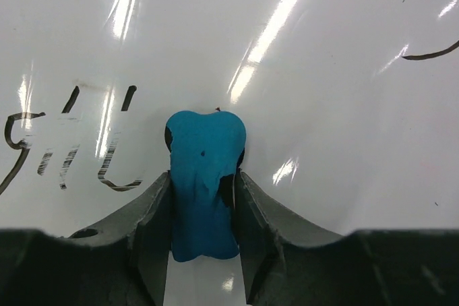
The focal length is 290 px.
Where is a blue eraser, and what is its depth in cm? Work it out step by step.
Location: (207, 137)
Opposite edges: (205, 114), (205, 255)
Size in pixels = 255 − 114 = 141 px
True size ≈ 6.6 cm
Depth = focal length × true size ÷ size in pixels = 290 × 6.6 ÷ 141 = 13.6 cm
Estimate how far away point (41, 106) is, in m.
0.150
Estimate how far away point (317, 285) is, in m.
0.050
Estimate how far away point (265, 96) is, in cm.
15.1
